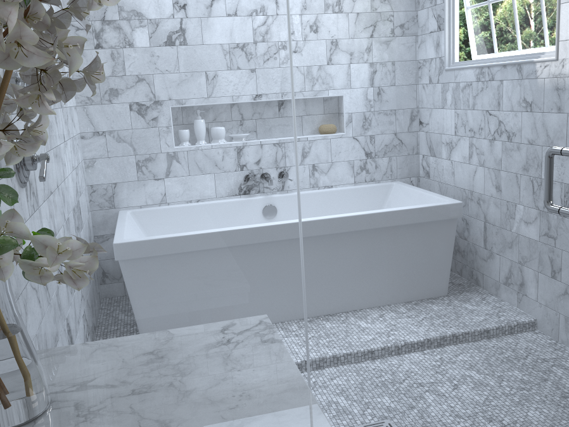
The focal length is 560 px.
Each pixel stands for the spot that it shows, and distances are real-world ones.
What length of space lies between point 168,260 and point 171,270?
87 millimetres

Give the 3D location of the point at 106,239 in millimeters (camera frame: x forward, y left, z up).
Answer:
(5255, 1660, -239)

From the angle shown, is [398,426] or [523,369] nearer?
[398,426]

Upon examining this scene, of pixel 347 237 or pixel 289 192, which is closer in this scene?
pixel 347 237

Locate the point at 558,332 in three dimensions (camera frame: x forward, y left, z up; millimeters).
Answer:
(3952, -1923, -833)

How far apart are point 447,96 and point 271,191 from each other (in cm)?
184

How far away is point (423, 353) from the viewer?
379 cm

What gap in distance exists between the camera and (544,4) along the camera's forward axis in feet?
15.5

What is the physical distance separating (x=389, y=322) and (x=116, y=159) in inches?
118

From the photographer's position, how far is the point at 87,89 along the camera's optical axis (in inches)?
216

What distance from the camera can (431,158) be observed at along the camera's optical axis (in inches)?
205

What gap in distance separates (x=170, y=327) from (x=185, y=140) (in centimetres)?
190

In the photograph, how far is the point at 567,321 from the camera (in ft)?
12.9

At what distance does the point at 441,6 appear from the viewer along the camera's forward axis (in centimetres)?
536

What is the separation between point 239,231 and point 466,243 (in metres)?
1.89

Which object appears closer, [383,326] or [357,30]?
[383,326]

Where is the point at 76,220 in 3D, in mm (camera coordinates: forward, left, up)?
(4760, 1756, -56)

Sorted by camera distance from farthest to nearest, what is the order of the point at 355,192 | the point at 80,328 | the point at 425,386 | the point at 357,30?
the point at 357,30, the point at 355,192, the point at 80,328, the point at 425,386

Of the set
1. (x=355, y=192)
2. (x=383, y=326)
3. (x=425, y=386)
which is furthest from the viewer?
(x=355, y=192)

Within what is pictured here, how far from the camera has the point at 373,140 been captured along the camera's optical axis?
535 cm

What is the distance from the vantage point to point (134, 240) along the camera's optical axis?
14.9ft

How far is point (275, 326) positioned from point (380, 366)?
2.93 ft

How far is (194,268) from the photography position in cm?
445
